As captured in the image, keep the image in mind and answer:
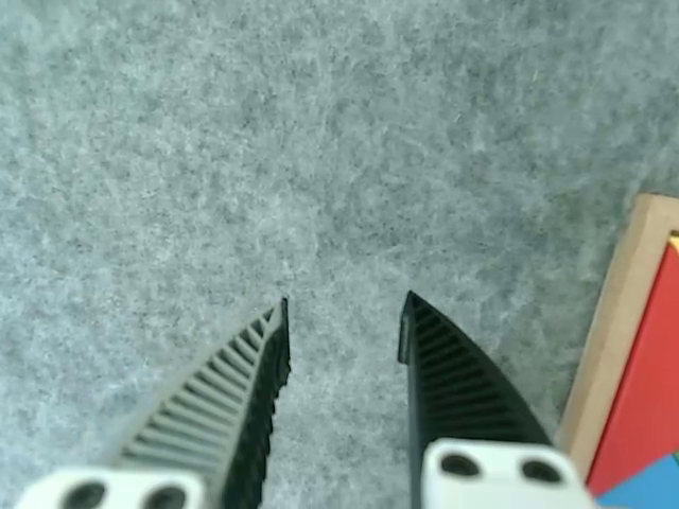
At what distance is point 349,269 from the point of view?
0.148m

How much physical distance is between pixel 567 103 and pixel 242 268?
4.16 inches

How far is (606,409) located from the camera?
152mm

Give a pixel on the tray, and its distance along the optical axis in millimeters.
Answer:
[615,328], 145 millimeters

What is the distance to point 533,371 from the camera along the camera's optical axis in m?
0.157

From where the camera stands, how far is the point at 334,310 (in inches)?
5.95

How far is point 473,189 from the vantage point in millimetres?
141

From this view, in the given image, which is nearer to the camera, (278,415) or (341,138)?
(341,138)

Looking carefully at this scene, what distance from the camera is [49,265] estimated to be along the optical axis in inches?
5.77

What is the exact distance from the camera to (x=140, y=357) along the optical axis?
0.155 meters

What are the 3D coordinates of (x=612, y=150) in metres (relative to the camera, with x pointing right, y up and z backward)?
(0.079, 0.031, -0.139)

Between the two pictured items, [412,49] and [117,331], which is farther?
[117,331]

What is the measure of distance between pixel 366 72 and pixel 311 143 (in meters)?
0.025

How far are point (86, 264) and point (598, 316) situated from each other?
0.522ft

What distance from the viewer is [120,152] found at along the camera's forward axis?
0.452ft

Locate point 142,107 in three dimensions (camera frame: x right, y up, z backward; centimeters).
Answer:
(-5.5, 4.2, -13.4)

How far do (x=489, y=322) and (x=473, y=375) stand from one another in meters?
0.064

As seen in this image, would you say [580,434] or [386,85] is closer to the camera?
[386,85]
